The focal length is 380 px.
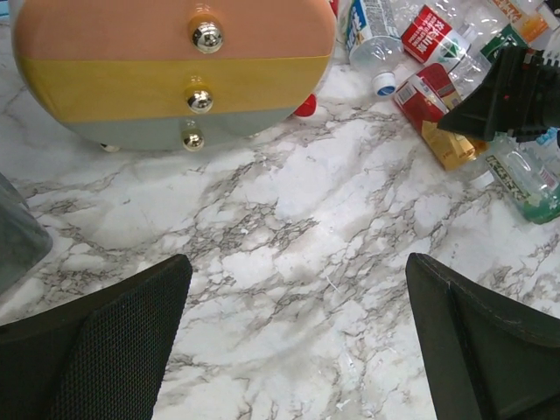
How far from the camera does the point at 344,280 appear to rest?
17.90 inches

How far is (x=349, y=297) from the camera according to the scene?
45.0 centimetres

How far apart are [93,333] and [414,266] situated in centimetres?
10.5

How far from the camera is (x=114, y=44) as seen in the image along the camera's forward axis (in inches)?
9.89

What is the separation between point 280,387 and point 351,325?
0.106 m

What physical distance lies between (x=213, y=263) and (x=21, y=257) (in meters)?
0.168

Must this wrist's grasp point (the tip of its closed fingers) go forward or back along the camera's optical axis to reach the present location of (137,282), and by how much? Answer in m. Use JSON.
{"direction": "back", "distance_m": 0.034}

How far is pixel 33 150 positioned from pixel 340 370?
15.75 inches

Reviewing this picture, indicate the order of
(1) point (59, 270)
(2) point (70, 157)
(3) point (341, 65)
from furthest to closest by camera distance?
(3) point (341, 65), (2) point (70, 157), (1) point (59, 270)

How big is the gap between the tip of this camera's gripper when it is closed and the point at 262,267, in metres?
0.289

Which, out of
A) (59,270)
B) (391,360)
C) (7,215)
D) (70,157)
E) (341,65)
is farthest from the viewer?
(341,65)

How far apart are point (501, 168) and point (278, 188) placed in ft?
1.095

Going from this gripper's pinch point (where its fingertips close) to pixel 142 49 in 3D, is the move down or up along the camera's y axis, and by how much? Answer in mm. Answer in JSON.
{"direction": "up", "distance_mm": 126}

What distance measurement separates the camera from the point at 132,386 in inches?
4.17

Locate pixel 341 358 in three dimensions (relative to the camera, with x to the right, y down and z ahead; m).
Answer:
(0.071, 0.171, 0.429)

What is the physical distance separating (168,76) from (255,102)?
89mm

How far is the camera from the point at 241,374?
398 mm

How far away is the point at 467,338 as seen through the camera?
9.0 cm

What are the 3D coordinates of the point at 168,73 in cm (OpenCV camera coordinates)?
(-8.1, -10.1, 28.8)

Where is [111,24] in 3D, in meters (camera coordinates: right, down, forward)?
(-0.100, -0.111, 0.237)

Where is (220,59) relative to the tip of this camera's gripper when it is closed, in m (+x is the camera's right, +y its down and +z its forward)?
(-0.051, -0.132, 0.137)

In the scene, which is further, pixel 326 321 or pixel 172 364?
pixel 326 321

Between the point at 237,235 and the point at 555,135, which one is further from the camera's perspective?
the point at 555,135

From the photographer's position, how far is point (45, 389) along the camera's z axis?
73 mm

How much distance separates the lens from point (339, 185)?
48.7 centimetres

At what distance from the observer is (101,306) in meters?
0.095
